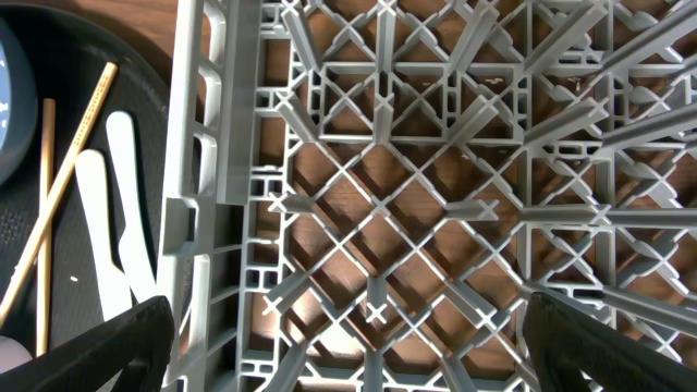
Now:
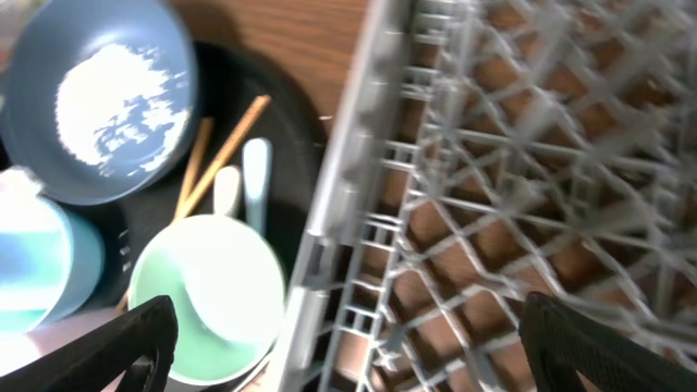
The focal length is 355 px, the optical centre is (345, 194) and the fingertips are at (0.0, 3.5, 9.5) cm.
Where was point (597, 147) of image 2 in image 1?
[457, 57]
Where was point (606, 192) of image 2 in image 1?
[471, 99]
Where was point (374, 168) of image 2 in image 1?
[247, 119]
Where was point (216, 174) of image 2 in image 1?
[76, 161]
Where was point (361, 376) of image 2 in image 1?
[275, 331]
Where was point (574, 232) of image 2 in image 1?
[450, 144]
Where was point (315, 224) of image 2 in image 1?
[170, 185]
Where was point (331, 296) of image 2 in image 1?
[227, 260]
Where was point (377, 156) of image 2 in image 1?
[248, 105]
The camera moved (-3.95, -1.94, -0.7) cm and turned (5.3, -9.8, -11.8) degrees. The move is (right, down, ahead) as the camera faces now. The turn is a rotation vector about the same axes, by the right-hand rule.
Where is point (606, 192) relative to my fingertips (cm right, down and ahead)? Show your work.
In image 1: (471, 99)
Lens distortion: small
Without the rotation = (471, 99) rotated by (-5.3, 9.8, 11.8) degrees = (556, 163)
Disparity in x = 556 - 606 = -50 px
Pixels from centre = 556 - 345 = 211 px
Depth = (focal length * move right - pixels from centre * move ahead) / disparity = (355 * (-3.95) - 211 * (-0.7)) / (-50) = (-1402.25 - (-147.7)) / (-50) = -1254.55 / (-50) = 25.1 cm
Right of the camera: about 18.7 cm
Down from the camera: about -0.1 cm
Offset = (right, down, depth) - fingertips = (18.7, -0.1, 25.1) - (0.0, 3.5, 9.5) = (18.7, -3.6, 15.6) cm
Would the fingertips close on that exact spot? no
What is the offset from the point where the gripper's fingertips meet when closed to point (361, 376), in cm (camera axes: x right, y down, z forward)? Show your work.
In image 1: (275, 331)
Lens distortion: small
Without the rotation = (275, 331) rotated by (-5.3, 9.8, 11.8) degrees = (305, 354)
Disparity in x = 305 - 361 = -56 px
Pixels from centre = 305 - 345 = -40 px
Depth = (focal length * move right - pixels from centre * move ahead) / disparity = (355 * (-3.95) - (-40) * (-0.7)) / (-56) = (-1402.25 - 28) / (-56) = -1430.25 / (-56) = 25.5 cm
Right of the camera = (x - centre x) * depth / focal length = (361 - 345) * 25.5 / 355 = 1.1 cm
Down from the camera = (y - centre y) * depth / focal length = (376 - 194) * 25.5 / 355 = 13.1 cm
Offset = (right, down, depth) - fingertips = (1.1, 13.1, 25.5) - (0.0, 3.5, 9.5) = (1.1, 9.6, 16.0) cm
Would the fingertips close on that exact spot? no
